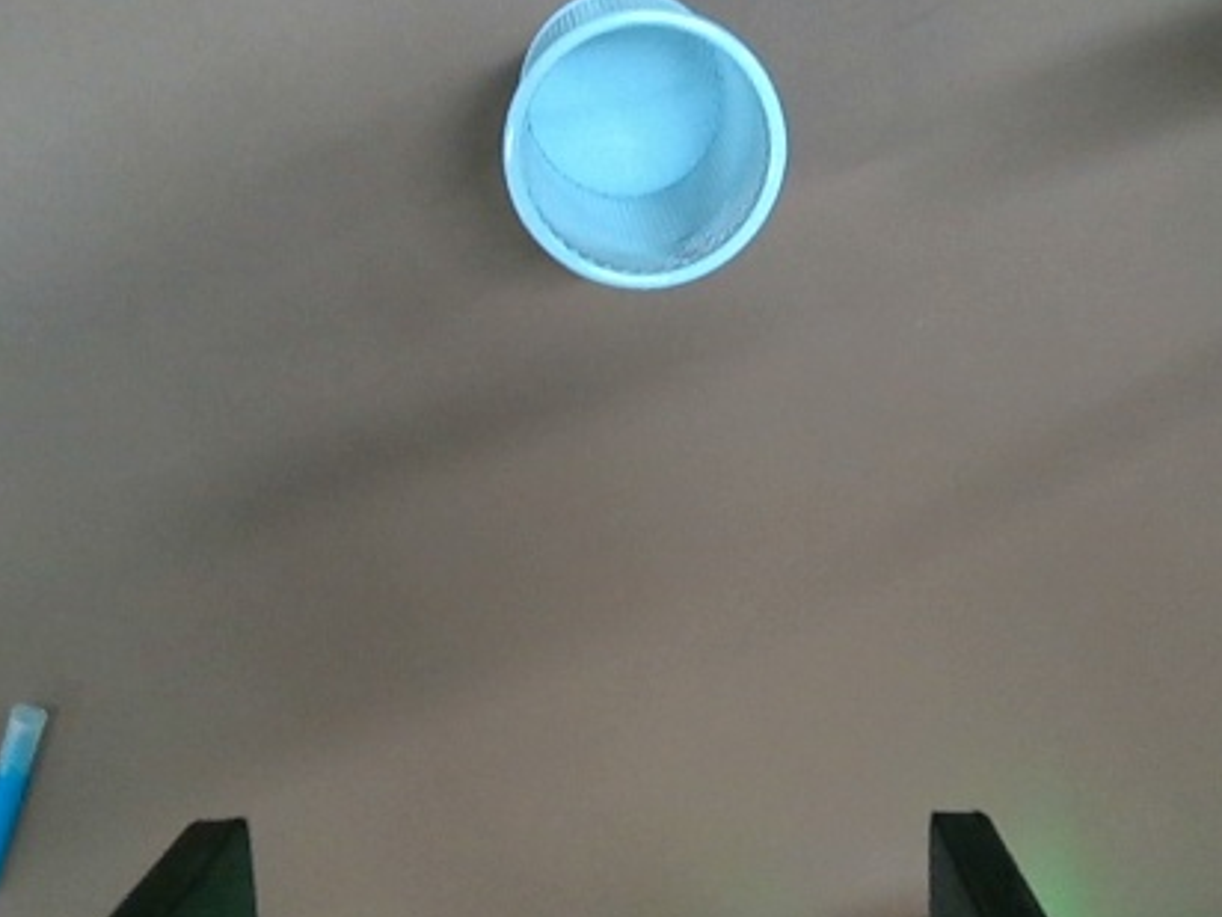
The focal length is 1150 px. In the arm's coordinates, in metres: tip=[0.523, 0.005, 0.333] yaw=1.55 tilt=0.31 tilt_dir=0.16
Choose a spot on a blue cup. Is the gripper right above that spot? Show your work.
Blue cup: pixel (648, 132)
Spot straight below the gripper: (584, 226)
Offset right in the picture ≈ 0.026 m
Offset up in the picture ≈ 0.039 m
Picture right, in the arm's axes = (cos(yaw), sin(yaw)) = (cos(1.55), sin(1.55)) = (0.021, 1.000)
Picture up, in the arm's axes = (-sin(yaw), cos(yaw)) = (-1.000, 0.021)
Move = offset right * picture right + offset up * picture up = 0.026 * (0.021, 1.000) + 0.039 * (-1.000, 0.021) = (-0.038, 0.027) m
Target = tip + move = (0.523, 0.005) + (-0.038, 0.027) = (0.485, 0.032) m
Length of the move = sqrt((-0.038)^2 + 0.027^2) = 0.047 m
Lined up (within 0.02 m)? 0.047 >= 0.02, so no
